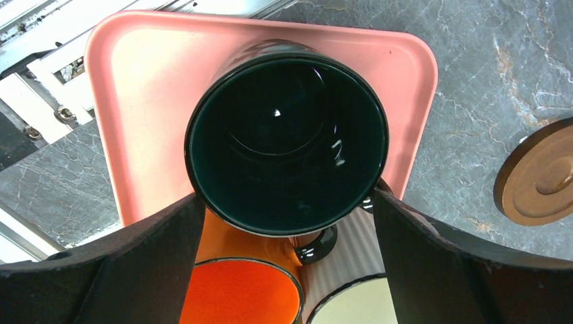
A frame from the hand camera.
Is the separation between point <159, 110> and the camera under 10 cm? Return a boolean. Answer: False
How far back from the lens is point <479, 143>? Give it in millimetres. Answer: I'd estimate 244 mm.
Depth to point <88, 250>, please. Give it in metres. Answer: Point <88, 250> sits about 0.08 m away.
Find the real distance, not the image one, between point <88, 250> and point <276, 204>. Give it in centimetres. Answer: It's about 9 cm.
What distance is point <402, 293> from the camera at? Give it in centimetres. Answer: Point <402, 293> sits about 11 cm away.
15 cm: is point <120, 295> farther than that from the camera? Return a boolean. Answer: False
